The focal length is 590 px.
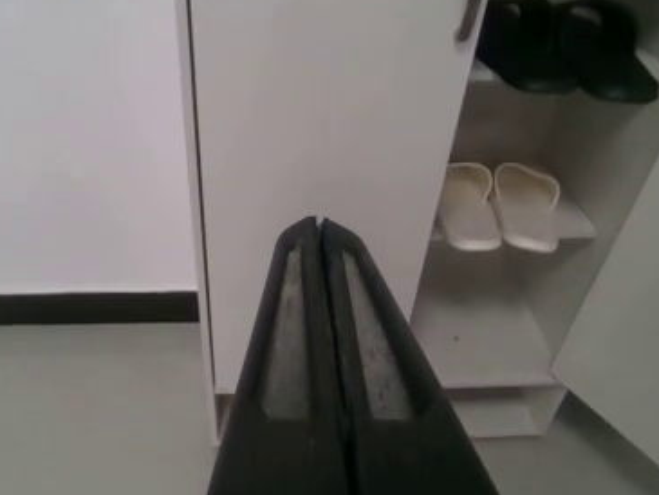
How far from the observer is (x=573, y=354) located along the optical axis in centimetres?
77.3

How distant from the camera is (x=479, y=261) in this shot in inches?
37.84

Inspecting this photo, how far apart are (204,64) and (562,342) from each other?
602mm

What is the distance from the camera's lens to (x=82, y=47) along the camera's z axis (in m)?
0.692

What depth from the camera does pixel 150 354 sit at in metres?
0.921

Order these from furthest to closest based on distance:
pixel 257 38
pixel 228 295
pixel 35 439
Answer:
pixel 35 439, pixel 228 295, pixel 257 38

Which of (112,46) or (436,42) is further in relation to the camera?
(112,46)

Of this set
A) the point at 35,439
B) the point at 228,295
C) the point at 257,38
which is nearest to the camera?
the point at 257,38

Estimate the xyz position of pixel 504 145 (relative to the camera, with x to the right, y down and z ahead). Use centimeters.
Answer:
(24.4, -14.4, 87.0)

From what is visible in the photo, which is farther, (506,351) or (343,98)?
(506,351)

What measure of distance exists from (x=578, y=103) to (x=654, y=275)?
0.245 metres

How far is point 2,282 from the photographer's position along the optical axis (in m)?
0.888

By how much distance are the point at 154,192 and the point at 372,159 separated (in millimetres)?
404

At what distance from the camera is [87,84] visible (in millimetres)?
718

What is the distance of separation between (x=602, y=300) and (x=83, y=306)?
29.24 inches

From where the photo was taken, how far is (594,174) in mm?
742

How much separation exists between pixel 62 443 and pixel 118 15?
580 mm

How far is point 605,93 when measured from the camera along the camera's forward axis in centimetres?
55.6

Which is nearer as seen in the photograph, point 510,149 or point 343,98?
point 343,98

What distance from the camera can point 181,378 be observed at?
89.7 cm

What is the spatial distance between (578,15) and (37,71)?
616mm

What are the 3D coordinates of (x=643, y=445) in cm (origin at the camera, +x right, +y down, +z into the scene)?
(36.9, 23.5, 73.2)

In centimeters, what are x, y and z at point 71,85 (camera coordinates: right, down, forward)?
(-32.4, -20.3, 71.7)
